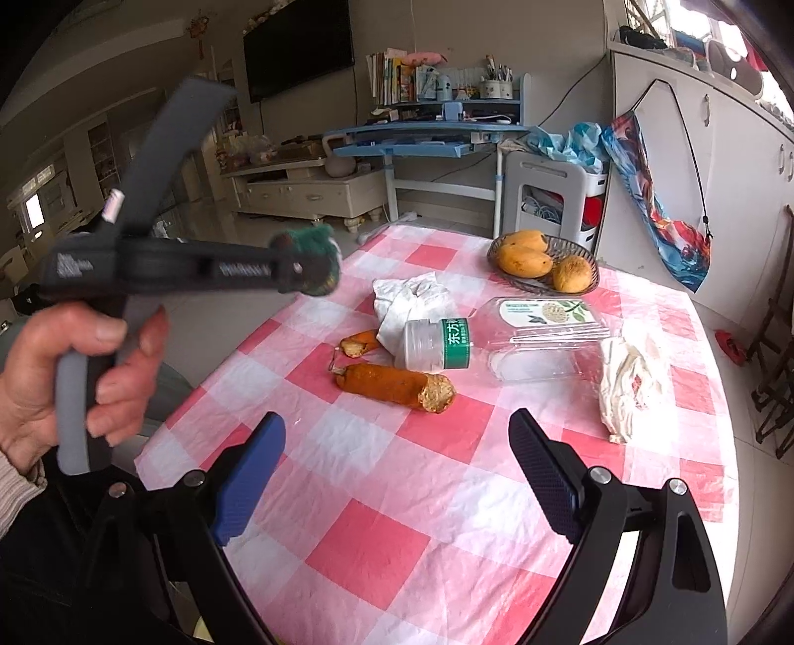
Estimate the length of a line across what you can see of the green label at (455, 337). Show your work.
Real size: about 3.7 cm
Edge pixels: (454, 319), (457, 368)
Size in pixels = sqrt((457 - 454)^2 + (368 - 319)^2) = 49 px
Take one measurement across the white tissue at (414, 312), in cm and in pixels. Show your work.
Real size: about 7.7 cm
Edge pixels: (378, 318), (456, 307)
Size in pixels = sqrt((456 - 378)^2 + (318 - 307)^2) = 79 px
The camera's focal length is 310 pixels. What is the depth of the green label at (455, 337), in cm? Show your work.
Depth = focal length * real size / size in pixels = 310 * 3.7 / 49 = 23.4 cm
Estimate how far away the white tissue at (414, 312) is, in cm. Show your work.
Depth = focal length * real size / size in pixels = 310 * 7.7 / 79 = 30.2 cm
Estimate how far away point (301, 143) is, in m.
1.583
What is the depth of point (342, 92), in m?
1.451
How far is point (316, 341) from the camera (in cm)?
29.4
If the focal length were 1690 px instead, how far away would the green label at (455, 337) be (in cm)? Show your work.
Depth = focal length * real size / size in pixels = 1690 * 3.7 / 49 = 127.6 cm
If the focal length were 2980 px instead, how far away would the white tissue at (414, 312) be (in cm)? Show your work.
Depth = focal length * real size / size in pixels = 2980 * 7.7 / 79 = 290.5 cm
